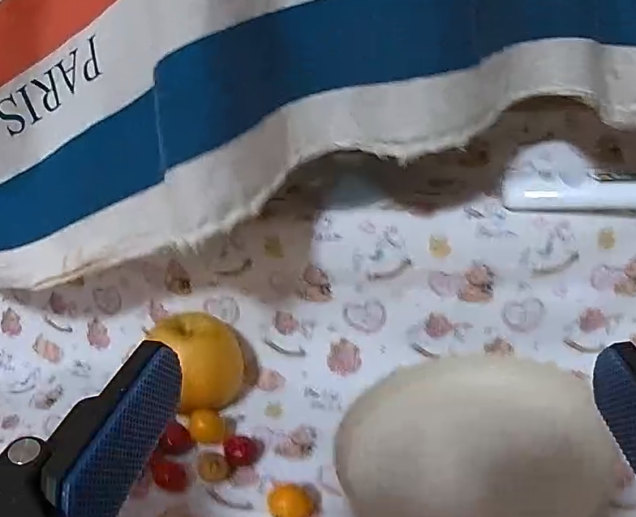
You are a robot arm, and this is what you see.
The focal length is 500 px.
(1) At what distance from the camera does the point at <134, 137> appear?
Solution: About 340 millimeters
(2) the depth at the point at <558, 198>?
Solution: About 334 millimeters
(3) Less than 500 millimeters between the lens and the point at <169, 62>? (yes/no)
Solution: Yes
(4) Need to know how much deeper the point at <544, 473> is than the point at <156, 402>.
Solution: About 188 millimeters
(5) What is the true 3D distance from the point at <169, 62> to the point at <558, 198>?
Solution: About 284 millimeters
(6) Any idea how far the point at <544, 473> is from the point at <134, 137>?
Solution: About 370 millimeters
